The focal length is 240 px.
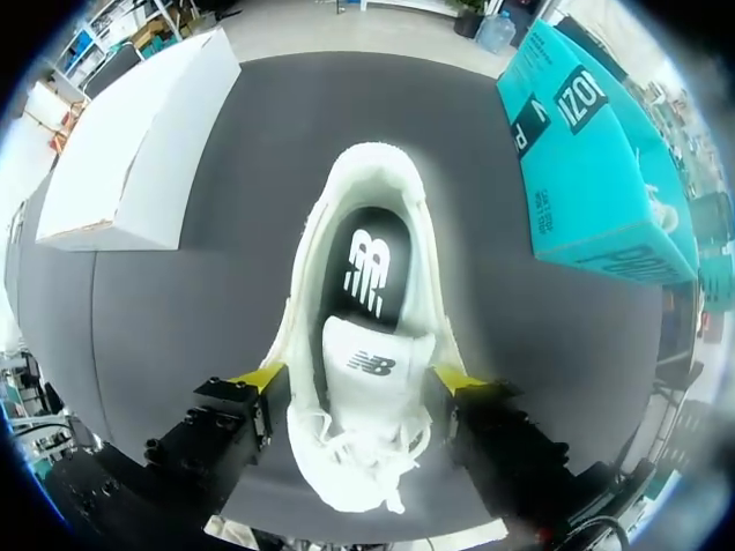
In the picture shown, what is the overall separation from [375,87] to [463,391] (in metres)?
0.318

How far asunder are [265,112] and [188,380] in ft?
1.044

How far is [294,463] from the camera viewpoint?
18.8 centimetres

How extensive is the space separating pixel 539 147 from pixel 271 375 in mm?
298

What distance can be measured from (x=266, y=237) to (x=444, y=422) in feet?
0.667

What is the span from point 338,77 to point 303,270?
10.80 inches

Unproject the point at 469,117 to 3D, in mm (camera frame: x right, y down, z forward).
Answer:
(128, -197, 238)

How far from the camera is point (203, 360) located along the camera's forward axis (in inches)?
7.70

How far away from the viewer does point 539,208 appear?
0.201m

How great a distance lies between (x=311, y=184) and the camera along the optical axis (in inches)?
8.59

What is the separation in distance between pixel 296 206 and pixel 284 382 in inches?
6.59

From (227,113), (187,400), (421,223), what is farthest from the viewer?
(227,113)

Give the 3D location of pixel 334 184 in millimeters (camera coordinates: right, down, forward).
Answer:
(-16, -46, 116)

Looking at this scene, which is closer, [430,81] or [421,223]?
[421,223]

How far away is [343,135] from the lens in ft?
0.741

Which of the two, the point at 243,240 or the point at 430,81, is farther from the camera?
the point at 430,81

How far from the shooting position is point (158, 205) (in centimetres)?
16.4

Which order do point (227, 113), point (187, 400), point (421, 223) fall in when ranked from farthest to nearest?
point (227, 113) → point (187, 400) → point (421, 223)

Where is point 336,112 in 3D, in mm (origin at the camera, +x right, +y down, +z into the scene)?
(-33, -183, 229)

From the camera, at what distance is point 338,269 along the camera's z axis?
0.170 m

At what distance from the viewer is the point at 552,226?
0.179 metres

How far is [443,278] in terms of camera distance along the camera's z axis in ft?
0.706

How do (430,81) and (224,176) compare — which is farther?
(430,81)
